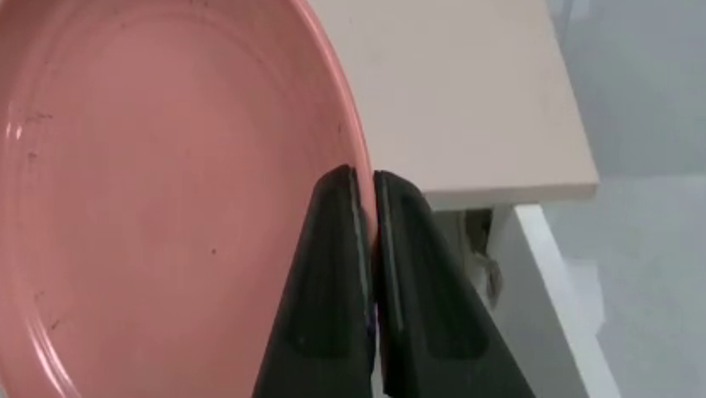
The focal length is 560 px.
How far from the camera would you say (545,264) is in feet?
1.26

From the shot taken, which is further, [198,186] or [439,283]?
[198,186]

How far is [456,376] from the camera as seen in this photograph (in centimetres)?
7.8

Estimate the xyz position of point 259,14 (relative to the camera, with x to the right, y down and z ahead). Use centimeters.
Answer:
(-2.4, -4.6, 13.8)

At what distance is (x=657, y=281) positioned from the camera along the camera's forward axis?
1.17 m

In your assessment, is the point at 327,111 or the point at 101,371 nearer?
the point at 327,111

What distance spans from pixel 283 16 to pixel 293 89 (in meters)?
0.02

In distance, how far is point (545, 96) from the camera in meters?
0.45

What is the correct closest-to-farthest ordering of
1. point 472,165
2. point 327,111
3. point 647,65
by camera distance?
point 327,111 < point 472,165 < point 647,65

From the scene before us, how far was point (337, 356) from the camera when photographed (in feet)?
0.27

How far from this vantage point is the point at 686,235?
1216mm

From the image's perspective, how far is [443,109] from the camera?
0.45m

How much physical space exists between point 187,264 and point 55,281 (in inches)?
2.42

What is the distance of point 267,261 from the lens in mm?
146

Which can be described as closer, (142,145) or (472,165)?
(142,145)

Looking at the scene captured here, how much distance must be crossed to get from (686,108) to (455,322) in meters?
1.23

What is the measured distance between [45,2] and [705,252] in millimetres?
1332

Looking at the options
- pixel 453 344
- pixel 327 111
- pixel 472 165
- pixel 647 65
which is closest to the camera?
pixel 453 344

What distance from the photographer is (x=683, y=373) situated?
3.517ft

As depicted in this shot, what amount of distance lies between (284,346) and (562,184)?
1.160 feet

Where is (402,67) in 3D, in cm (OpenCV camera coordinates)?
(4.2, -11.4, 48.6)

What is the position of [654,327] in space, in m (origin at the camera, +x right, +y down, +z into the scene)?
(0.594, 0.255, 1.124)

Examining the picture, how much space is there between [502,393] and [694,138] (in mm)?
1321
